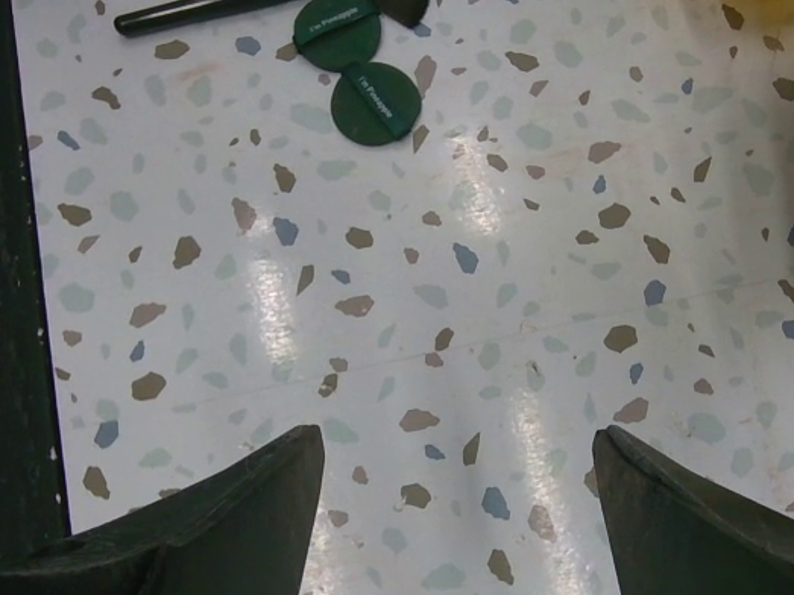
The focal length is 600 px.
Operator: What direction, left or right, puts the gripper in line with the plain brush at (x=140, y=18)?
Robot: left
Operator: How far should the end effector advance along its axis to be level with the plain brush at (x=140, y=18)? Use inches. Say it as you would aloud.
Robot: twelve inches
